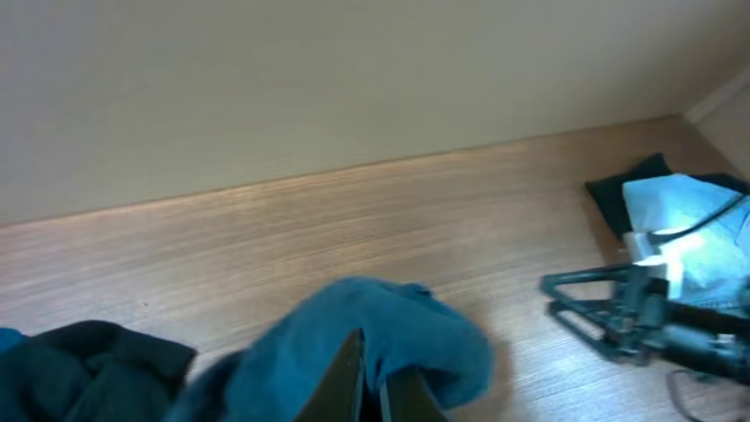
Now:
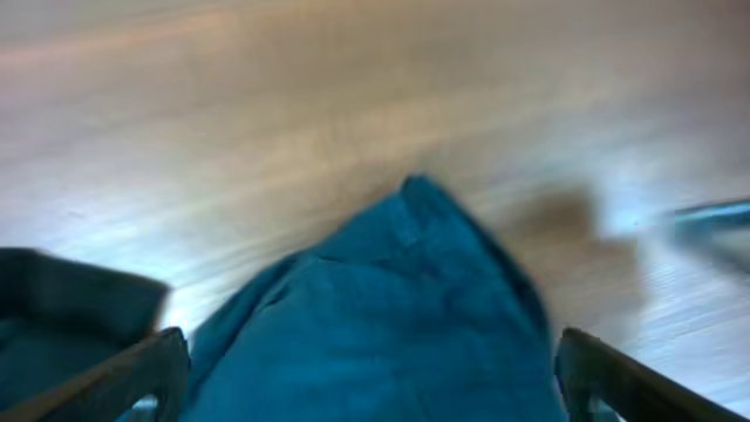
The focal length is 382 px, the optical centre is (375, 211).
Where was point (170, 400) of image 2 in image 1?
on the gripper
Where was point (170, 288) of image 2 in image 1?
[197, 353]
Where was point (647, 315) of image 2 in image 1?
[519, 382]
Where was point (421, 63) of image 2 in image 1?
[367, 220]
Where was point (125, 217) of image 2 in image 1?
[176, 306]
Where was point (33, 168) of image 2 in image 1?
[125, 274]
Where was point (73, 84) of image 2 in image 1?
[159, 227]
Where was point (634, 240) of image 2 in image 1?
[508, 333]
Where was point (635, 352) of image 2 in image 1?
[513, 408]
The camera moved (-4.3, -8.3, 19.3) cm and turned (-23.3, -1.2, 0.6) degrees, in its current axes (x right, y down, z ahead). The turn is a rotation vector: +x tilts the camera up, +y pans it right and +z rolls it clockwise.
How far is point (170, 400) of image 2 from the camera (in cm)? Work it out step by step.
In image 1: it moves with the camera, so can't triangulate
Estimated depth ≈ 8.7 cm
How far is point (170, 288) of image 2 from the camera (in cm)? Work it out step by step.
In image 1: (197, 353)
Lens distortion: small
Corrected for the turn = (197, 353) rotated by (23.3, 1.2, -0.6) degrees = (218, 193)
Shift in y = 193 − 288 = -95 px
Pixels from centre = 193 − 211 = -18 px
Depth = (focal length × move down − pixels from centre × move ahead) ÷ shift = (382 × (-8.3) − (-18) × 19.3) ÷ (-95) = (-3170.6 − (-347.4)) ÷ (-95) = -2823.2 ÷ (-95) = 29.7 cm
